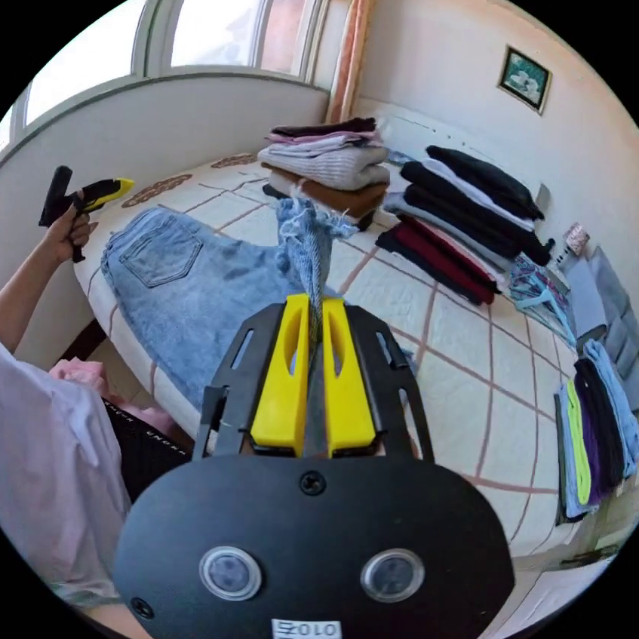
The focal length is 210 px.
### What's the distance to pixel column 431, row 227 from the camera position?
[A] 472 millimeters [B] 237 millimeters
[A]

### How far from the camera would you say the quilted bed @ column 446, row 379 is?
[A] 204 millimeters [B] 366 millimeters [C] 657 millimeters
[B]

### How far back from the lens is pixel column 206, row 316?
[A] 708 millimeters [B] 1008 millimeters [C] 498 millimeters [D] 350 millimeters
[D]

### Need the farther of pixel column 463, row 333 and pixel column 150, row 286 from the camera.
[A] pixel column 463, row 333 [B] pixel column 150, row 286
[A]

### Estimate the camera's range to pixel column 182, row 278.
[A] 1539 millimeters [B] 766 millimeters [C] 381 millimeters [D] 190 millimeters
[C]

